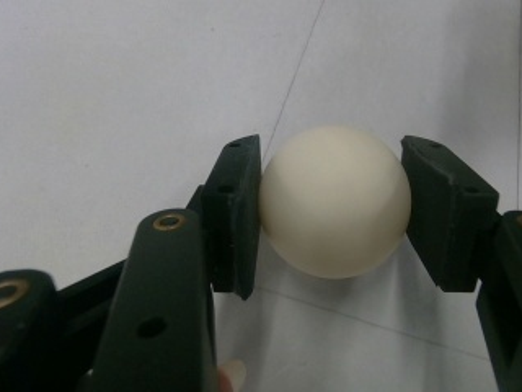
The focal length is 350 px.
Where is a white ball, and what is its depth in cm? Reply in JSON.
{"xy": [335, 196], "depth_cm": 7.9}
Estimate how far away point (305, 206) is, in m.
0.080
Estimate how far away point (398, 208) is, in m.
0.085
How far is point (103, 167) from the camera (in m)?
0.113
